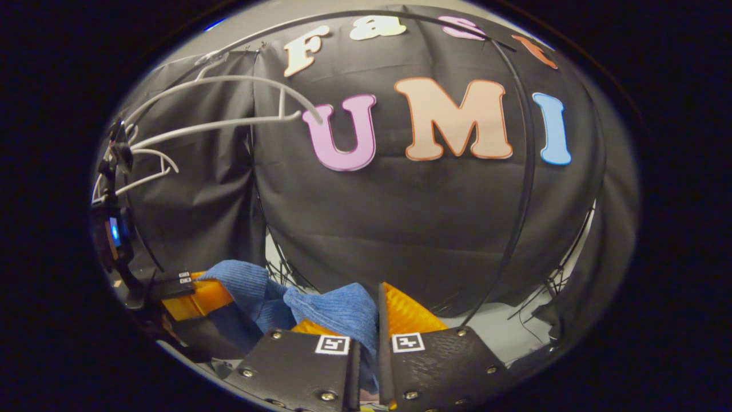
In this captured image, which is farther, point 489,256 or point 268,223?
point 268,223

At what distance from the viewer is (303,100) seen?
0.204 metres

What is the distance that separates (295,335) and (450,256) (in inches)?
27.09

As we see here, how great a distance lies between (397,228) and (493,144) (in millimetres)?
471

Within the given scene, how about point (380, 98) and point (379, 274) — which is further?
point (379, 274)

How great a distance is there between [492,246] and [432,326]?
654 millimetres

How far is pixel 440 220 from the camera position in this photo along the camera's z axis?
1.952 feet

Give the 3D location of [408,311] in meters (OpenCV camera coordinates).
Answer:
(0.026, 0.070, 0.095)

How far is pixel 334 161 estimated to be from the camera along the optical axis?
0.637 metres

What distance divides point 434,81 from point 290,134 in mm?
584

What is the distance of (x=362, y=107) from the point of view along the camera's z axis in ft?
1.658

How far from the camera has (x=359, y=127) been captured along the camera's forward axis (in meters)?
0.547

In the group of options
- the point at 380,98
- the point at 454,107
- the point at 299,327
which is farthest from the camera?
the point at 380,98

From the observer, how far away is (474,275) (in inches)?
25.06

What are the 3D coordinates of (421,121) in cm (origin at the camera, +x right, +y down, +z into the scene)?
(16.3, -30.5, 47.0)

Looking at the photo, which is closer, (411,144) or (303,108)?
(411,144)

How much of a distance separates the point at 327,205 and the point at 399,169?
0.321 meters

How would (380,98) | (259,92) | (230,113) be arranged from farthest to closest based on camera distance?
(259,92) → (230,113) → (380,98)

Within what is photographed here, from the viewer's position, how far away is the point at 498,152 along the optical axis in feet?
1.418

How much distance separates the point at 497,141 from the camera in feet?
1.365

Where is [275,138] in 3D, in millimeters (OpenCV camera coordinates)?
(-403, -363, 674)

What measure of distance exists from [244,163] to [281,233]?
43.7 cm

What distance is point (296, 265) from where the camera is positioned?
3.076ft
